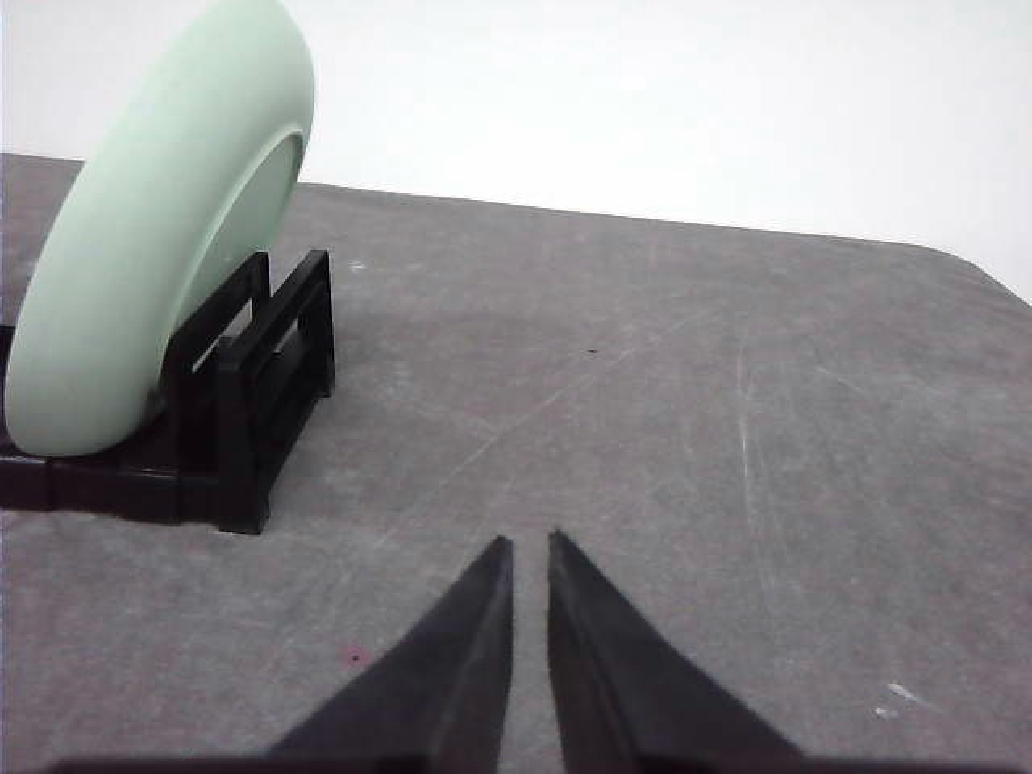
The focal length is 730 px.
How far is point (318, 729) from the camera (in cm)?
7.1
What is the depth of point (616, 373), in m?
0.439
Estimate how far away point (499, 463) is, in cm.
35.1
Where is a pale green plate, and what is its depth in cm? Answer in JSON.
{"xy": [184, 189], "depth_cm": 22.1}
